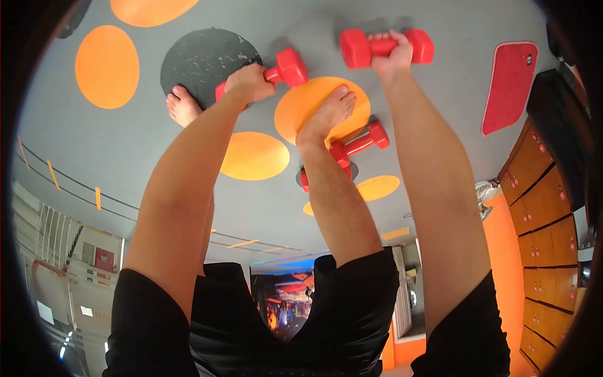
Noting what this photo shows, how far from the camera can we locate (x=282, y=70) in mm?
320

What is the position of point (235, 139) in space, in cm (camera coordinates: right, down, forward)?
(-26.6, -19.6, 67.8)

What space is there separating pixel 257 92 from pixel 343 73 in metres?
0.239

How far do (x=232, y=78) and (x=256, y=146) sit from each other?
391 millimetres

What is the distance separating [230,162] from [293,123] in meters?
0.304

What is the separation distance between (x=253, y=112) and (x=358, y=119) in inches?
13.67

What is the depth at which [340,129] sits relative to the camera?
2.147ft

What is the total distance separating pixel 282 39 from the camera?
33.3 centimetres

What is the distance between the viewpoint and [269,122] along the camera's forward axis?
0.559 m

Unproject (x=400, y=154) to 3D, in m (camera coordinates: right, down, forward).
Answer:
(0.127, -0.049, 0.236)

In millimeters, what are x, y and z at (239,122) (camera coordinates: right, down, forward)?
(-208, -215, 557)

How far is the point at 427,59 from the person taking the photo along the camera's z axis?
0.916ft

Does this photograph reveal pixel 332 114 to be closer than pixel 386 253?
No

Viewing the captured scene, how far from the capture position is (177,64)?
31.7cm

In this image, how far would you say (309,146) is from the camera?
52.1 centimetres

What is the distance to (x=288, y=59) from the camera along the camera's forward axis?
30.9 centimetres

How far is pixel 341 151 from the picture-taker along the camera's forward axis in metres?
0.645

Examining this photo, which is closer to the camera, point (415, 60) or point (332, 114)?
point (415, 60)

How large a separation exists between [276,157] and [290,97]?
0.314 meters

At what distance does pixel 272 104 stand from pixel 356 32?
303 mm
